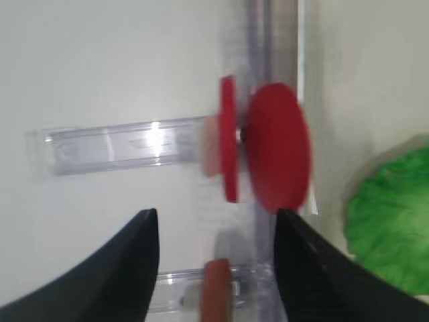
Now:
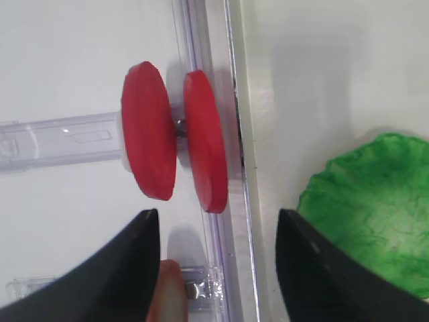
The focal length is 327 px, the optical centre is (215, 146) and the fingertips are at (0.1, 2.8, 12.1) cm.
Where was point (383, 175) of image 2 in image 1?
[425, 178]
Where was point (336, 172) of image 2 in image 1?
[388, 176]
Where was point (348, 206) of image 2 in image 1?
[394, 206]
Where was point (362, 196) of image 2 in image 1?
[407, 197]
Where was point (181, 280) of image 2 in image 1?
[228, 277]
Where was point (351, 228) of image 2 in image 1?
[393, 226]
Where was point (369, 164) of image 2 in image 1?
[415, 168]
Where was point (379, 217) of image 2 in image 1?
[419, 216]
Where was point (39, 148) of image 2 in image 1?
[114, 151]
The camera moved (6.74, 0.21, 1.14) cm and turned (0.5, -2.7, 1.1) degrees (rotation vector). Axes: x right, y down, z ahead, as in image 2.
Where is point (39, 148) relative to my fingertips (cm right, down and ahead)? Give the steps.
Match in image 1: (114, 151)
Lens distortion: small
Without the rotation = (114, 151) rotated by (-0.5, 2.7, -1.1) degrees = (131, 156)
Shift in x = 131 - 39 = 92 px
Pixels from centre = 131 - 215 = -84 px
Depth = (focal length · move right - pixels from centre · move ahead) / shift = (327 · 6.74 - (-84) · 1.14) / 92 = (2203.98 - (-95.76)) / 92 = 2299.74 / 92 = 25.0 cm
Right of the camera ≈ -13.3 cm
Down from the camera ≈ 0.2 cm
From the fingertips = (right, down, depth) - fingertips = (-13.3, 0.2, 25.0) - (0.1, 2.8, 12.1) = (-13.4, -2.6, 12.9) cm
Between the fingers? no
